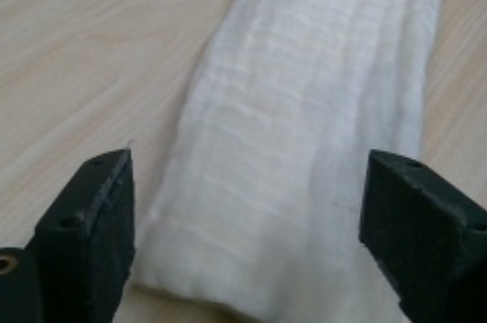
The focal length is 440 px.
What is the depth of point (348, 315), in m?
0.123
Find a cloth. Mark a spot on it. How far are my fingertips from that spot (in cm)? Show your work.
Where the fingertips would meet: pixel (251, 180), depth ≈ 11.2 cm
Cloth: pixel (310, 115), depth ≈ 15.0 cm
Forward = object depth - fingertip depth = 15.0 - 11.2 = 3.8 cm
Right of the fingertips ≈ 2.4 cm
Down from the fingertips ≈ -2.0 cm
Straight-line distance = √(forward² + right² + down²) = √(3.8² + 2.4² + (-2.0)²) = 4.9 cm
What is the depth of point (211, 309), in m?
0.126
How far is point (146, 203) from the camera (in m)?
0.140
